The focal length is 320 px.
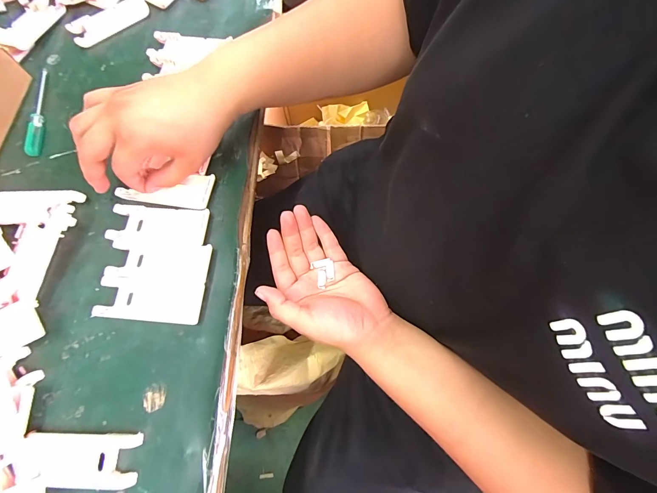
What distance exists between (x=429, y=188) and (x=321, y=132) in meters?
0.41

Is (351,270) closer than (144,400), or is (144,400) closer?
(144,400)

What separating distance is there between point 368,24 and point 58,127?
384 mm

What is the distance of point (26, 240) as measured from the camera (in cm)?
32.3

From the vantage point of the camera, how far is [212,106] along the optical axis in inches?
11.66

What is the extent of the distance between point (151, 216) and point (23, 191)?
0.483ft

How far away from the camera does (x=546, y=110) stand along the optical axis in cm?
17.7

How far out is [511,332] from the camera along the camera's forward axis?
0.22m

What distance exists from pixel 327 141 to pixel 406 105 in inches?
15.42

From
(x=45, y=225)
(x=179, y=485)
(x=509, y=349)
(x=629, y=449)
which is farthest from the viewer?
(x=45, y=225)

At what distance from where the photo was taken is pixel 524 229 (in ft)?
0.67

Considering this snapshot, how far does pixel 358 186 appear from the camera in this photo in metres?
0.39

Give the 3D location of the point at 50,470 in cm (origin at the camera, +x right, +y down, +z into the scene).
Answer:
(-22.9, 18.5, 26.5)

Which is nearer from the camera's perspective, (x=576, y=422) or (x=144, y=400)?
(x=576, y=422)

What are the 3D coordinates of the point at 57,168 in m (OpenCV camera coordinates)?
(-0.318, -0.091, 0.376)

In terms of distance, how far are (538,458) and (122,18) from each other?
0.70 m

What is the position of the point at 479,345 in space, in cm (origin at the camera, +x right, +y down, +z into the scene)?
(12.2, 8.0, 26.0)

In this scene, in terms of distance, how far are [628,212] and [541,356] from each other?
9.9cm

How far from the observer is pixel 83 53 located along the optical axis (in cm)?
42.3

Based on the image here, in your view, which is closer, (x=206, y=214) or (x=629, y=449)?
(x=629, y=449)

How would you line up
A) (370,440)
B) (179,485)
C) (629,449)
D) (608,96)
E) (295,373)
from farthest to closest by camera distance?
(295,373) → (370,440) → (179,485) → (629,449) → (608,96)

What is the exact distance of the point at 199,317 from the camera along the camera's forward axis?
0.999 feet

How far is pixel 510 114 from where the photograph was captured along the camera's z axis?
0.19 meters
